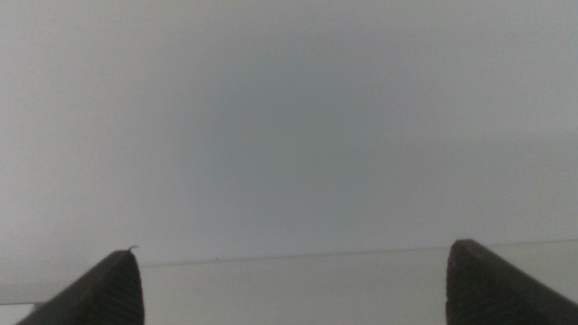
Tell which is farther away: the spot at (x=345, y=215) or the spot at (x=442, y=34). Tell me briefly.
Looks like the spot at (x=345, y=215).
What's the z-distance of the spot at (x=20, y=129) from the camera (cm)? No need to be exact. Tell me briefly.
It's 60 cm away.
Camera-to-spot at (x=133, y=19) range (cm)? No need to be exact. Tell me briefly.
56 cm, roughly.
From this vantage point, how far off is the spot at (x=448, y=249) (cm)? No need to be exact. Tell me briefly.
72 cm, roughly.
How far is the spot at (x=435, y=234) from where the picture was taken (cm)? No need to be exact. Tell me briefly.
It's 73 cm away.
